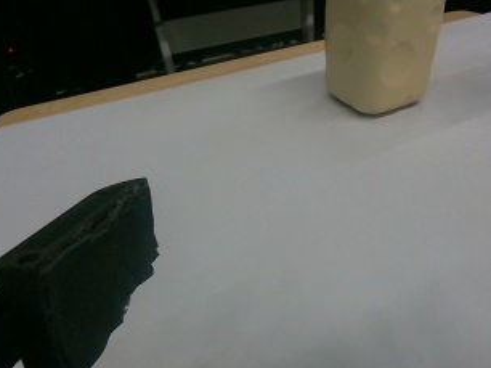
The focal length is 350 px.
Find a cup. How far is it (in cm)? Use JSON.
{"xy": [381, 44], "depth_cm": 28.4}
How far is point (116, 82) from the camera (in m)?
1.577
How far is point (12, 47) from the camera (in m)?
1.486
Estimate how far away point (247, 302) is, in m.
0.185
